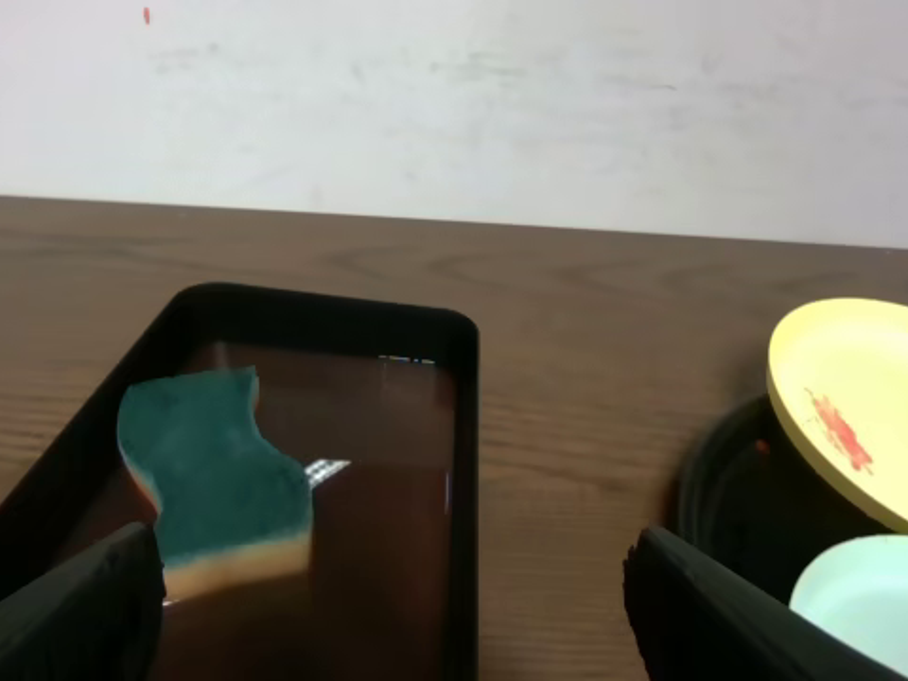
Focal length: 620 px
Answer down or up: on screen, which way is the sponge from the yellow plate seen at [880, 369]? Down.
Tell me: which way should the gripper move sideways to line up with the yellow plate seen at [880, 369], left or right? Right.
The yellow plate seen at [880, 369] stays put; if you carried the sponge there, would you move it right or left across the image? Right.
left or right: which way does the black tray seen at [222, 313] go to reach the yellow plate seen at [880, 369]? Right.
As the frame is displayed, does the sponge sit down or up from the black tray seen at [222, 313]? Down.
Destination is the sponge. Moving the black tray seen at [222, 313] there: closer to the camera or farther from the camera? Closer.
